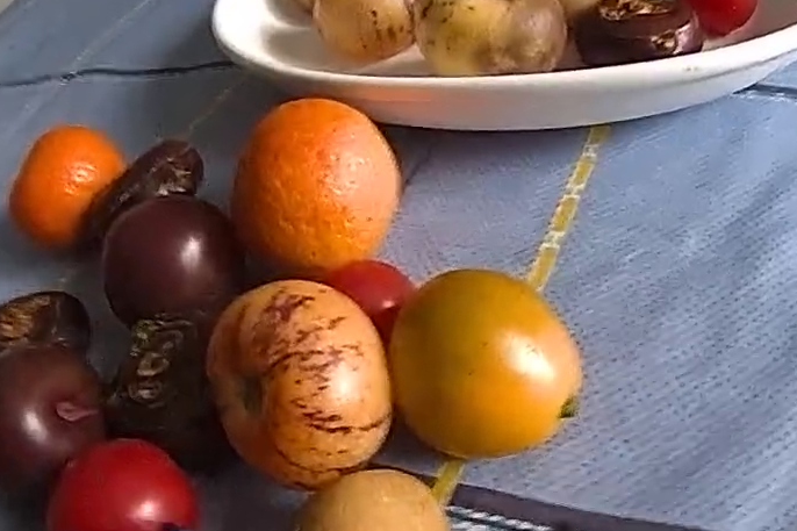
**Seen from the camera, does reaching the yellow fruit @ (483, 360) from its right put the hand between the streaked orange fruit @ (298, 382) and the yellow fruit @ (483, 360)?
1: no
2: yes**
1

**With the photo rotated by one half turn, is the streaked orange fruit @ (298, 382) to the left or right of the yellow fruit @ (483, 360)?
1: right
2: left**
1

